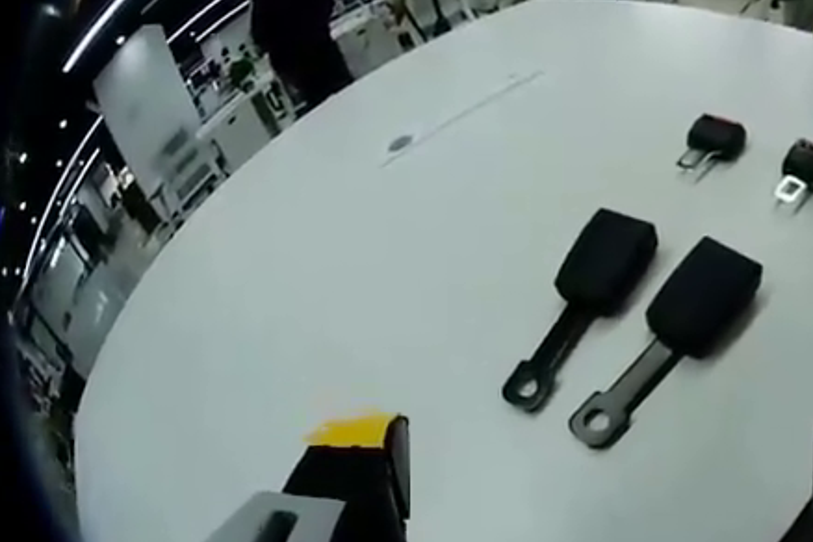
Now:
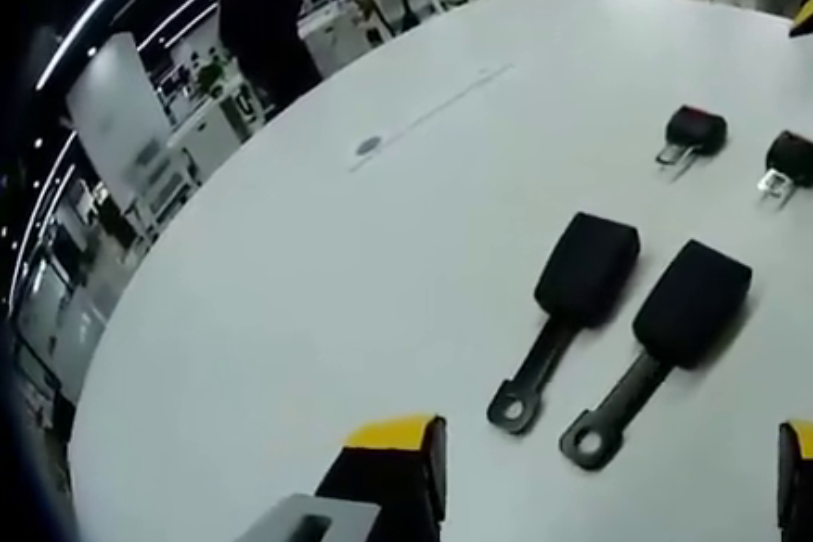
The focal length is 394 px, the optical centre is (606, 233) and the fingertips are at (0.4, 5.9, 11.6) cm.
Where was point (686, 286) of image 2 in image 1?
[698, 280]
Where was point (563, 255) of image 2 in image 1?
[583, 247]
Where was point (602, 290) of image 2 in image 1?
[619, 281]
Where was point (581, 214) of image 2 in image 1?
[603, 210]
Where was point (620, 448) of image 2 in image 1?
[628, 429]
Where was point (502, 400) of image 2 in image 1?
[517, 379]
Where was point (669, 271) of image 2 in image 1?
[682, 265]
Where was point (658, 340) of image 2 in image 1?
[669, 330]
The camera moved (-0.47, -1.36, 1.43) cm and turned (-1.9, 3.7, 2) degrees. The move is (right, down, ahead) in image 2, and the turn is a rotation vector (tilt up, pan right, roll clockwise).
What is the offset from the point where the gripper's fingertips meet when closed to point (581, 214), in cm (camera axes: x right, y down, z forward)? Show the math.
In image 1: (603, 210)
Lens distortion: small
Without the rotation = (603, 210) rotated by (1.9, -3.7, -2) degrees = (576, 197)
Parallax in y = 197 - 214 = -17 px
Pixels from centre = 197 - 233 = -36 px
Depth = (focal length * move down - pixels from centre * move ahead) / parallax = (394 * (-1.36) - (-36) * 1.43) / (-17) = (-535.84 - (-51.48)) / (-17) = -484.36 / (-17) = 28.5 cm
Right of the camera = (x - centre x) * depth / focal length = (581 - 606) * 28.5 / 394 = -1.8 cm
Down from the camera = (y - centre y) * depth / focal length = (214 - 233) * 28.5 / 394 = -1.4 cm
Offset = (right, down, depth) - fingertips = (-1.8, -1.4, 28.5) - (0.4, 5.9, 11.6) = (-2.2, -7.3, 16.9) cm
Is that point where the fingertips would close? no
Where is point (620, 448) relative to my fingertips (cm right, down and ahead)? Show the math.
In image 1: (628, 429)
Lens distortion: too large to triangulate
Depth by eye ≈ 19.8 cm
Right of the camera ≈ 0.8 cm
Down from the camera ≈ 12.1 cm
Offset = (right, down, depth) - fingertips = (0.8, 12.1, 19.8) - (0.4, 5.9, 11.6) = (0.4, 6.2, 8.2) cm
Is that point where the fingertips would close? no
